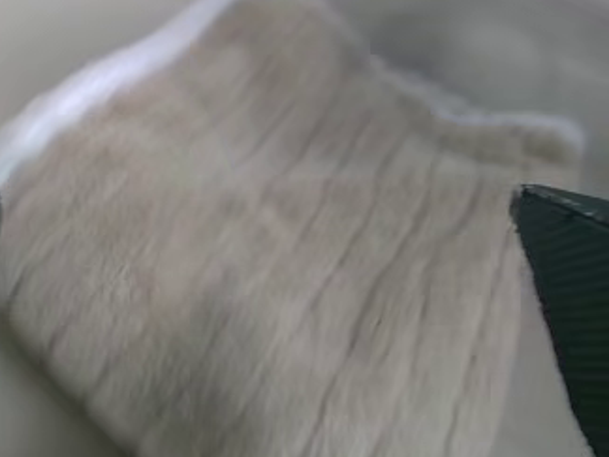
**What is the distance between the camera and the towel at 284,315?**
About 0.177 m.

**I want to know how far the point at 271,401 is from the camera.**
Maybe 0.162 m.

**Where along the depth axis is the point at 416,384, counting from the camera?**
Roughly 0.182 m from the viewpoint.

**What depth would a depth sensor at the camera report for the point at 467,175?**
About 0.249 m from the camera.

